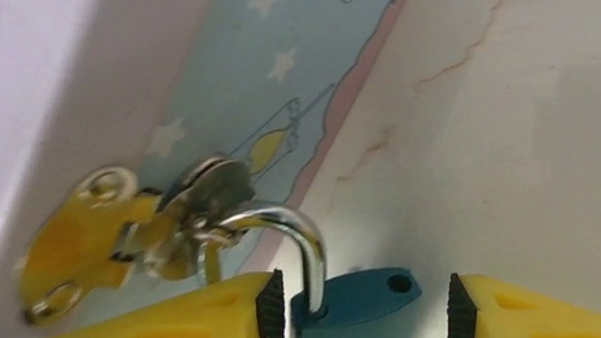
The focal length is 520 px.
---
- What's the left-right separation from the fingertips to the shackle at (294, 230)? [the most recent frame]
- Left: 1.2 cm.
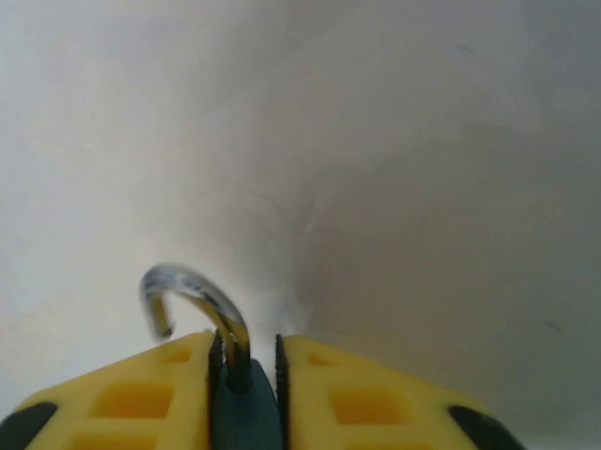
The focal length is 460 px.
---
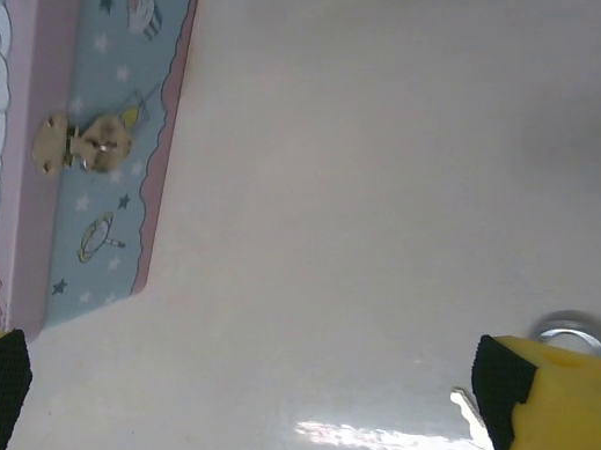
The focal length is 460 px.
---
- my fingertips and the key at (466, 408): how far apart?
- 9.9 cm.
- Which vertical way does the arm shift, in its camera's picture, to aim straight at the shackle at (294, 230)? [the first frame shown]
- Up.
